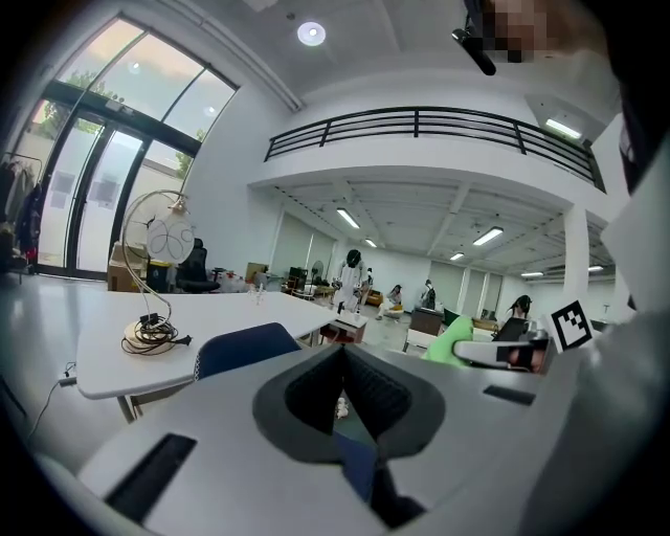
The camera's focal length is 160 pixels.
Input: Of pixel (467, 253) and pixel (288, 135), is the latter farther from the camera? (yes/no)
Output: No.
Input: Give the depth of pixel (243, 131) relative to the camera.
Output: Roughly 2.37 metres.
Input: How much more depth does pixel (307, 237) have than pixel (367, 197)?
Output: Roughly 1.91 metres.
